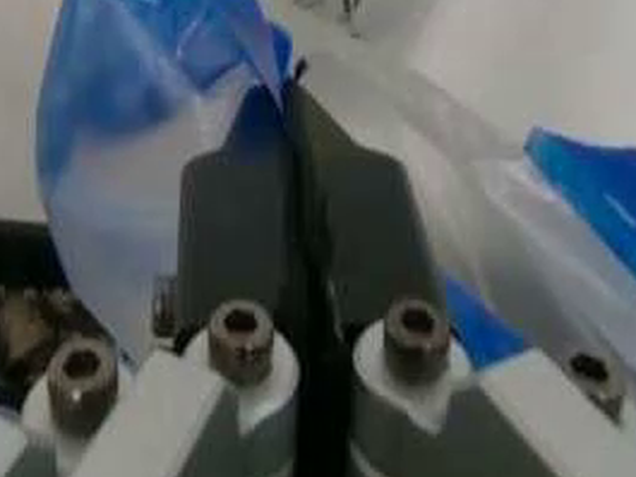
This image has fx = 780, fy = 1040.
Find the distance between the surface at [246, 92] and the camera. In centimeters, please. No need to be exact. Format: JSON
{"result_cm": 14}
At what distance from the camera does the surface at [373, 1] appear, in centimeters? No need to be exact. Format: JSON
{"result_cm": 50}
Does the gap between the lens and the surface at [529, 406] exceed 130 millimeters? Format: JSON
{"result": false}
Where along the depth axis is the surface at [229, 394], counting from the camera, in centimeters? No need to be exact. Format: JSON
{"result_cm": 8}
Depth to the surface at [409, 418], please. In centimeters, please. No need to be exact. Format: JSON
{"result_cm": 8}
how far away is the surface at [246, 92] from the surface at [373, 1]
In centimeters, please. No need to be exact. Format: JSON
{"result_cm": 37}
